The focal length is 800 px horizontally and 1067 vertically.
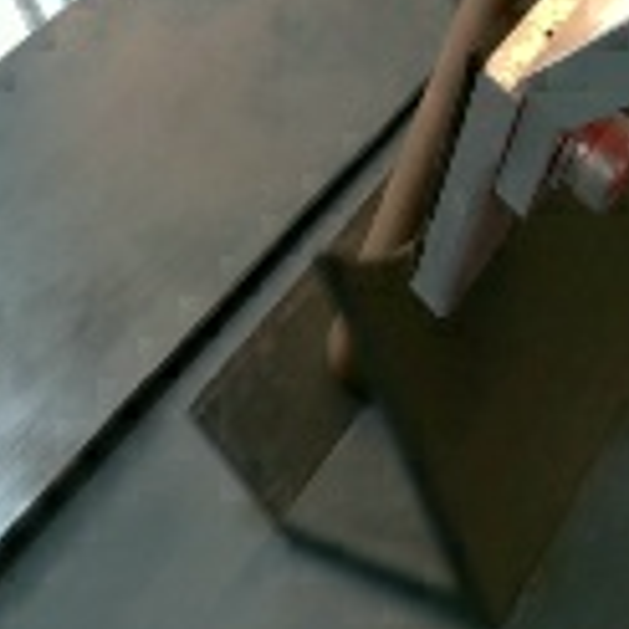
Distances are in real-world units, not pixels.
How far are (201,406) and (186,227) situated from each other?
178mm

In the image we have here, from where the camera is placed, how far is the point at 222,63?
0.477 metres

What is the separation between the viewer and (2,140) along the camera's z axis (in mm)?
436

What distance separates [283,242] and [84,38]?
6.64 inches

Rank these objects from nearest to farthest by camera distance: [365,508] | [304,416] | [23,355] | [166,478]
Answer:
[365,508], [304,416], [166,478], [23,355]

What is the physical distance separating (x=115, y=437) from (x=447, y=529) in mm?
231

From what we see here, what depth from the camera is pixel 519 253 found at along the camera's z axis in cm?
19.0

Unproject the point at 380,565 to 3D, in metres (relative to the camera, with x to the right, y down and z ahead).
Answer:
(0.016, 0.047, 0.210)

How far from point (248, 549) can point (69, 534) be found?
4.42 inches

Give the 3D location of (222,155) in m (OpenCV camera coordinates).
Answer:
(-0.052, -0.067, 0.444)

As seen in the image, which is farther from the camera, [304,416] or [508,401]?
[304,416]

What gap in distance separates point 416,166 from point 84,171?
28.2 cm

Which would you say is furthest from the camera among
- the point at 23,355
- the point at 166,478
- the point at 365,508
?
the point at 23,355

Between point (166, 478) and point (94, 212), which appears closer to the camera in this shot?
point (166, 478)

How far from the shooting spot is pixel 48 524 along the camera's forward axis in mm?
354

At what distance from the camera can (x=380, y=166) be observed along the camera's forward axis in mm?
447

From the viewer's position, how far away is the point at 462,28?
0.174 m

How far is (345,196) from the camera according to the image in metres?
0.442

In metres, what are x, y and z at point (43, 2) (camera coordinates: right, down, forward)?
(-0.196, -0.169, 0.550)

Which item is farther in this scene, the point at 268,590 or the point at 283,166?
the point at 283,166

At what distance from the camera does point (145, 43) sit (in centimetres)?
48.1

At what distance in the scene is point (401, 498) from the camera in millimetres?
222

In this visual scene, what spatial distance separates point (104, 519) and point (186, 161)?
0.172 metres
